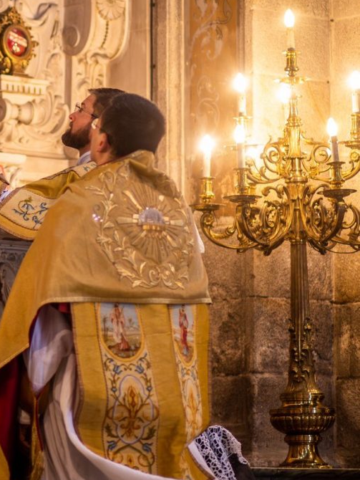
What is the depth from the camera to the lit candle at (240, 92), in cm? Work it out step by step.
Edge pixels: (240, 73), (240, 115)
Real size across the view ≈ 19.9 cm
Size in the image = 115 - 73 = 42 px
Focal length ≈ 1720 px
Distance from the camera = focal length · real size / size in the image = 1720 · 19.9 / 42 = 815.0 cm
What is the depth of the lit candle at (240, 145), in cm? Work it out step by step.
Edge pixels: (240, 121), (239, 169)
Real size across the view ≈ 22.6 cm
Size in the image = √((240 - 239)² + (169 - 121)²) = 48 px
Distance from the camera = focal length · real size / size in the image = 1720 · 22.6 / 48 = 809.8 cm
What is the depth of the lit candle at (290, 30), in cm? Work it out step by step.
Edge pixels: (288, 8), (288, 50)
Real size across the view ≈ 19.7 cm
Size in the image = 50 - 8 = 42 px
Distance from the camera = focal length · real size / size in the image = 1720 · 19.7 / 42 = 806.8 cm
